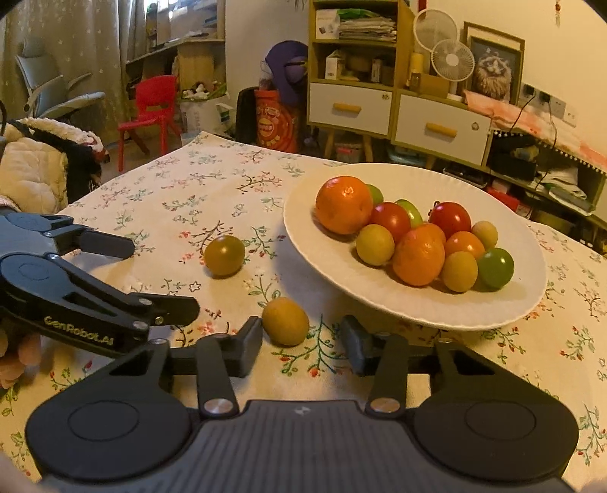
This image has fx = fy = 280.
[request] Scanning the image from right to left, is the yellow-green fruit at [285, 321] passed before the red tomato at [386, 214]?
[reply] No
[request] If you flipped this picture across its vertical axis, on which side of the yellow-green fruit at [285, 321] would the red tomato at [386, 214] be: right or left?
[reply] Left
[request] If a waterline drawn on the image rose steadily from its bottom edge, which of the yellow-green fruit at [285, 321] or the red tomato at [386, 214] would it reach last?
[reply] The red tomato
